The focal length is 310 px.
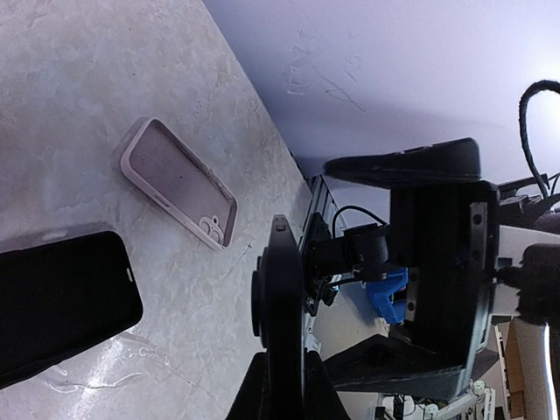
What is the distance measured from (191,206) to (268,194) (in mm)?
168

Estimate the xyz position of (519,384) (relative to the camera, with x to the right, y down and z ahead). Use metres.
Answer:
(3.829, 2.794, 3.348)

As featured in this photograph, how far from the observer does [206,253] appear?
31.7cm

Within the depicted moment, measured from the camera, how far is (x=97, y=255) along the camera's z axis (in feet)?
0.660

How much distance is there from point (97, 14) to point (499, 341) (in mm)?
4485

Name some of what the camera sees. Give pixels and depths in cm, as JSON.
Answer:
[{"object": "black phone", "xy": [280, 307], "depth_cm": 6.0}]

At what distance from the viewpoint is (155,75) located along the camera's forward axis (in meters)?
0.302

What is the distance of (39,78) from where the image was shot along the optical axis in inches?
7.06

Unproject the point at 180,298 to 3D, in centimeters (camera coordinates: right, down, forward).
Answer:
(-9.3, 8.2, 26.9)

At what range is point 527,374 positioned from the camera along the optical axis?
3.299m

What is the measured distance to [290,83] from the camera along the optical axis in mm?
566

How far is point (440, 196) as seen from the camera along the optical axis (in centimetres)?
16.1

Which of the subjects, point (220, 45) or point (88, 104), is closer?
point (88, 104)

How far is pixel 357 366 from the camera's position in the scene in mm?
133

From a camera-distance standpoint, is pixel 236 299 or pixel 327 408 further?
pixel 236 299

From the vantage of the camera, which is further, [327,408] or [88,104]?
[88,104]

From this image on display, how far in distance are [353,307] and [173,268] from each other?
506 millimetres

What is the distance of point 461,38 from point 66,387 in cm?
68.5
